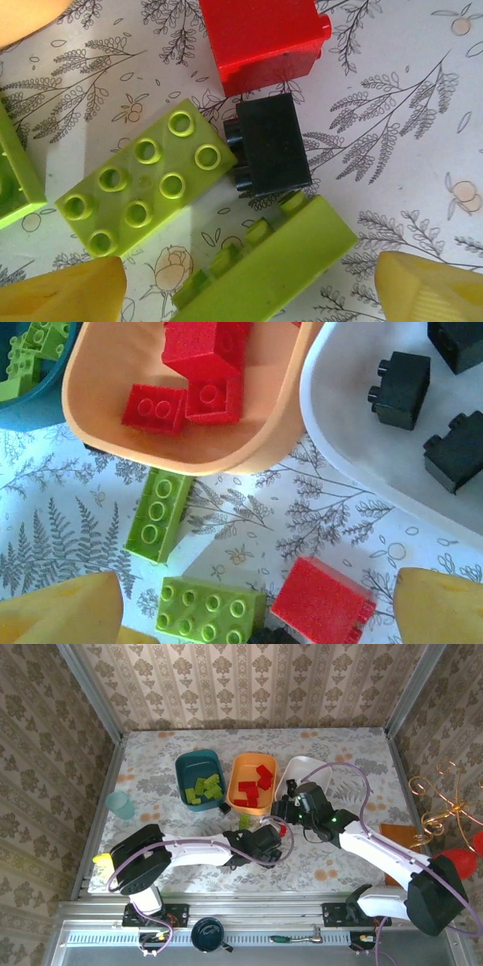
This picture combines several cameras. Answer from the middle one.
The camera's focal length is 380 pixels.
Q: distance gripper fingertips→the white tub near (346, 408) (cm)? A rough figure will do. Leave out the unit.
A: 14
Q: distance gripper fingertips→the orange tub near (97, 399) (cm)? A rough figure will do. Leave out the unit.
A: 21
